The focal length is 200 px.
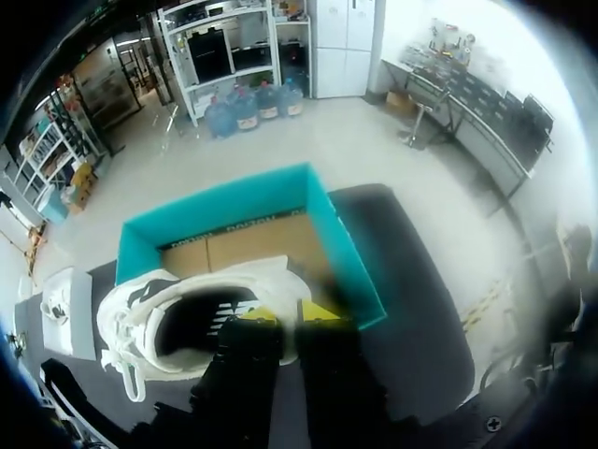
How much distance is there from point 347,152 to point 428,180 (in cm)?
86.4

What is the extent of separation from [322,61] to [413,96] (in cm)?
122.7

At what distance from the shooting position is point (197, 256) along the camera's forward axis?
1.381 feet

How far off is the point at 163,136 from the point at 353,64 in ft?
9.389

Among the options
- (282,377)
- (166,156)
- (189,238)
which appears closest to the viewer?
(282,377)

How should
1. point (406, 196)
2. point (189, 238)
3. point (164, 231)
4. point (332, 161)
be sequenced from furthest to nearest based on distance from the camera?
point (332, 161)
point (406, 196)
point (189, 238)
point (164, 231)

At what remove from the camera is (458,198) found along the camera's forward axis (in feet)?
4.741

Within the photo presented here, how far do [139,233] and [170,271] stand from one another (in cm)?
11.9

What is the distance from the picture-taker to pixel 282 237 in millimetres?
439

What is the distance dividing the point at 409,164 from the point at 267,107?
1.632m

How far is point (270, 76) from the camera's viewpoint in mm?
1953

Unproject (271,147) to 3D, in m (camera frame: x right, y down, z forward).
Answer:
(-0.210, -0.771, 1.804)

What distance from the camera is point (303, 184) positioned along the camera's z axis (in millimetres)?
392

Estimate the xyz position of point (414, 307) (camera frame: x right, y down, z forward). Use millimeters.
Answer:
(265, 175, 345)

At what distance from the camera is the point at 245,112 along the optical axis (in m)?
1.769

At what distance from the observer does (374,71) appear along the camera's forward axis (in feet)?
6.506

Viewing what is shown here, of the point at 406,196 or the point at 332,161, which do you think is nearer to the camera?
the point at 406,196

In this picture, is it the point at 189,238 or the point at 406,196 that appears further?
the point at 406,196

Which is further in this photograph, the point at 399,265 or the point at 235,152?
the point at 235,152

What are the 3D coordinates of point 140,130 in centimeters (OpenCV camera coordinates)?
(-274.9, -173.8, 244.7)

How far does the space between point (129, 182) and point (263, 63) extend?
2204 mm

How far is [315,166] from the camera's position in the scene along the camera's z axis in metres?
1.645

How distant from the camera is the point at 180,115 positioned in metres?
2.355
